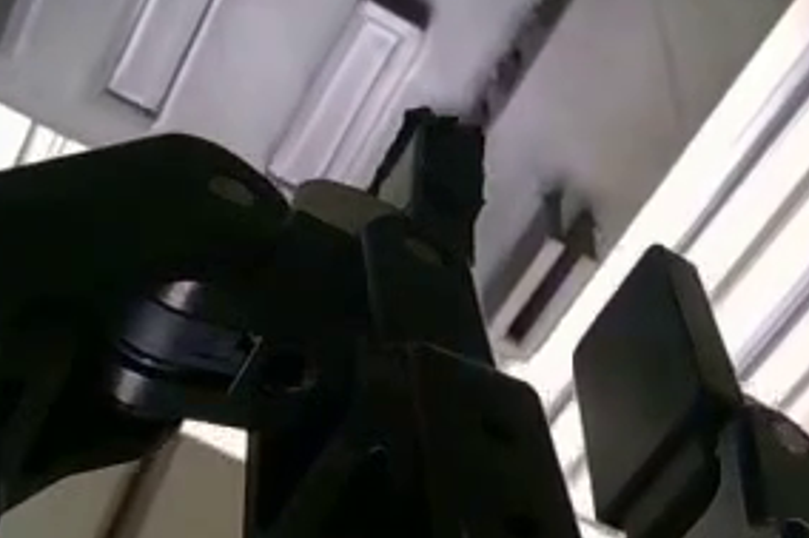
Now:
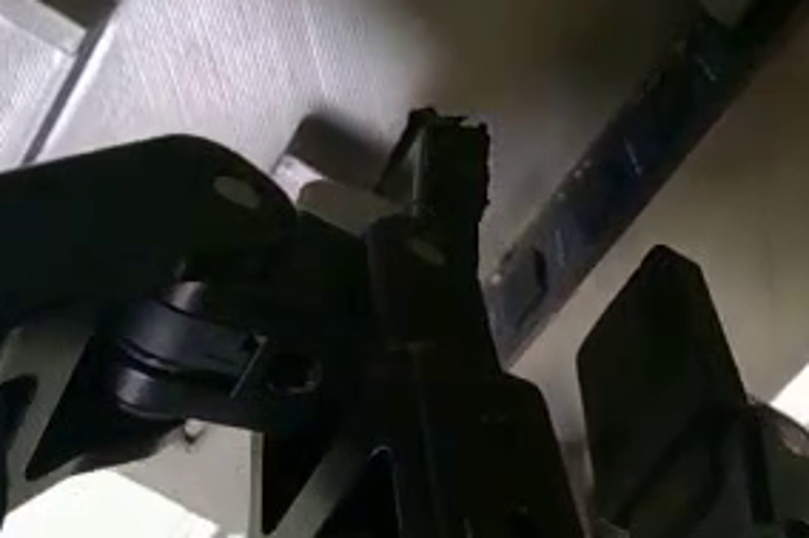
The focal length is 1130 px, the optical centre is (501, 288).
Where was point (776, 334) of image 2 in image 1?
[673, 104]
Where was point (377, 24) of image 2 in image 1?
out of view
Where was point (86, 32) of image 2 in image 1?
out of view
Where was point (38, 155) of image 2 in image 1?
[206, 6]
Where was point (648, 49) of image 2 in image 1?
out of view
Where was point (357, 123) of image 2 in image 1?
out of view
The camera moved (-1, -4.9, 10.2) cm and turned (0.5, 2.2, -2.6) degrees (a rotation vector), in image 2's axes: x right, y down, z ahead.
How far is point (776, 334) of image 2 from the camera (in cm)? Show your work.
Same point in image 1: (673, 104)
Lens distortion: small
With the camera's turn undone = (673, 104) rotated by (-0.5, -2.2, 2.6) degrees = (637, 122)
Disparity in y = 122 - 334 = -212 px
Pixels from centre = 122 - 288 = -166 px
Depth = (focal length * move down - pixels from centre * move ahead) / disparity = (1130 * (-4.9) - (-166) * 10.2) / (-212) = (-5537 - (-1693.2)) / (-212) = -3843.8 / (-212) = 18.1 cm
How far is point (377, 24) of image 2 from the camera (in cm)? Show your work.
Same point in image 1: out of view, so can't triangulate
Estimated depth ≈ 15.5 cm
